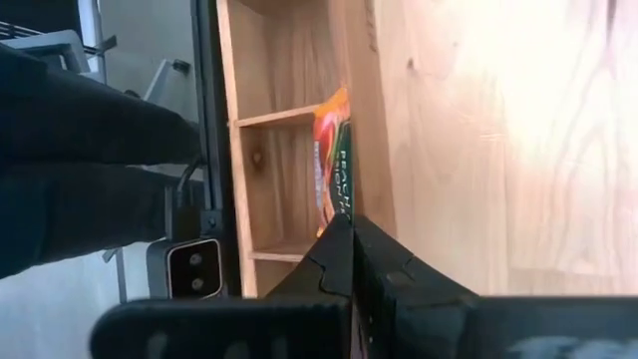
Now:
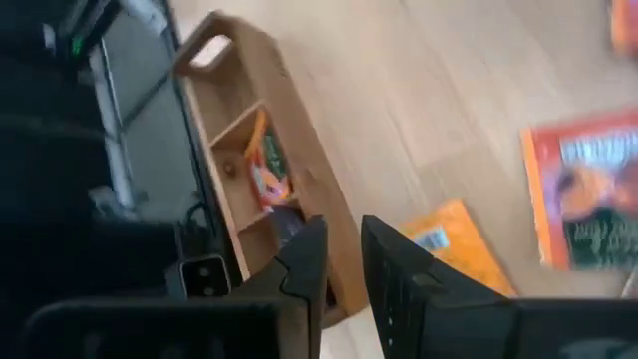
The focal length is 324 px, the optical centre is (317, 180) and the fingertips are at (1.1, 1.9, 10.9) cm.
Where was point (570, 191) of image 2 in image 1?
out of view
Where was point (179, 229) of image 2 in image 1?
[172, 197]
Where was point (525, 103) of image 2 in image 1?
out of view
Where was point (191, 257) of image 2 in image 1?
[183, 241]
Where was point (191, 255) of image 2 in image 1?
[183, 238]
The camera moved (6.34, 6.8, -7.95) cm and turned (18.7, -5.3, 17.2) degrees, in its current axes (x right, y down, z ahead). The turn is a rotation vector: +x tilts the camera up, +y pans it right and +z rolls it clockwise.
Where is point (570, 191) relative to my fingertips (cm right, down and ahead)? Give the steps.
Same point in image 1: out of view, so can't triangulate
Depth ≈ 16.7 cm
Right of the camera ≈ 13.2 cm
Down from the camera ≈ 0.6 cm
From the fingertips = (right, down, depth) − fingertips = (13.2, 0.6, 16.7) − (1.1, 1.9, 10.9) = (12.1, -1.3, 5.8) cm
Between the fingers? no
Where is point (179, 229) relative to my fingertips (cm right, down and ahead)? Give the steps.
Same point in image 1: (172, 197)
Lens distortion: small
Corrected for the turn = (172, 197) rotated by (-18.7, 5.3, -17.2) degrees = (223, 347)
Shift in y = 347 − 229 = 118 px
Pixels from centre = 347 − 180 = 167 px
Depth = (focal length × move down − pixels from centre × move ahead) ÷ shift = (324 × 6.8 − 167 × (-7.95)) ÷ 118 = (2203.2 − (-1327.65)) ÷ 118 = 3530.85 ÷ 118 = 29.9 cm
Right of the camera = (x − centre x) × depth ÷ focal length = (179 − 317) × 29.9 ÷ 324 = -12.7 cm
Down from the camera = (y − centre y) × depth ÷ focal length = (229 − 180) × 29.9 ÷ 324 = 4.5 cm
From the fingertips = (right, down, depth) − fingertips = (-12.7, 4.5, 29.9) − (1.1, 1.9, 10.9) = (-13.8, 2.6, 19.0) cm
Between the fingers? no
